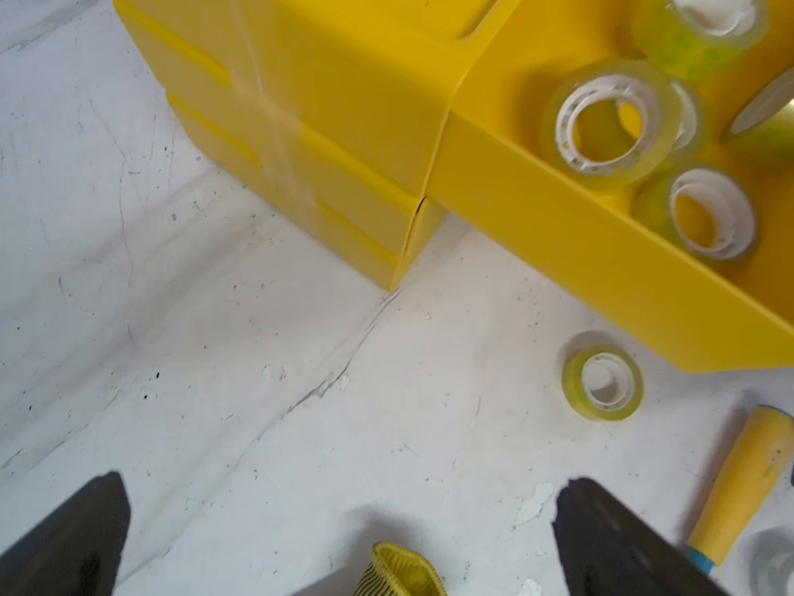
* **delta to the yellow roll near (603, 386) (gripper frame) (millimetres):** right by 181; down by 135; forward by 178
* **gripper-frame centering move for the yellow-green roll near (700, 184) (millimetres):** right by 147; up by 26
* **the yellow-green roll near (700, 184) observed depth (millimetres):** 187
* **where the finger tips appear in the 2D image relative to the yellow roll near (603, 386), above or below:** below
